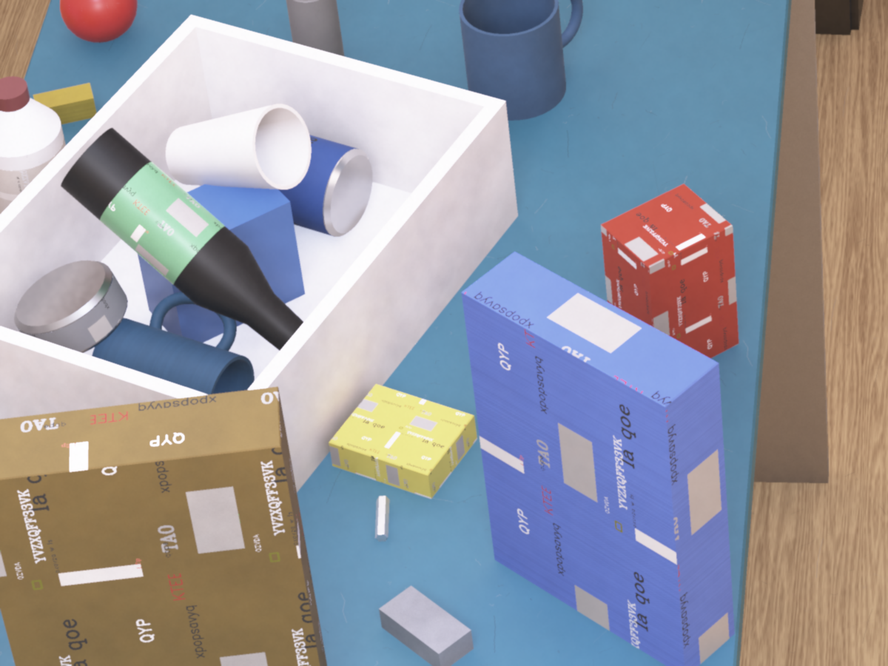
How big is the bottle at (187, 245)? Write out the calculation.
True size ≈ 21.0 cm
Opposite edges: (83, 154), (291, 336)
Size in the image = √((291 - 83)² + (336 - 154)²) = 276 px
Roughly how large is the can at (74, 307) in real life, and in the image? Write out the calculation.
True size ≈ 8.0 cm
Opposite edges: (29, 335), (118, 281)
Size in the image = √((118 - 29)² + (335 - 281)²) = 104 px
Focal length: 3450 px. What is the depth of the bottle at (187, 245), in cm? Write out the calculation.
Depth = focal length × true size / size in the image = 3450 × 21.0 / 276 = 262.5 cm
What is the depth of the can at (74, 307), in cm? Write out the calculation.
Depth = focal length × true size / size in the image = 3450 × 8.0 / 104 = 265.4 cm
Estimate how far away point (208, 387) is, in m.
2.61
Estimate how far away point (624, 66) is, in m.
2.96
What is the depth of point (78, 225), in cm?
278.1
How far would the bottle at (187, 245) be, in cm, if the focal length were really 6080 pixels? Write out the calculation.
Depth = focal length × true size / size in the image = 6080 × 21.0 / 276 = 462.6 cm
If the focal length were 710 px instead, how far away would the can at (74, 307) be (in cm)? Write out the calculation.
Depth = focal length × true size / size in the image = 710 × 8.0 / 104 = 54.6 cm
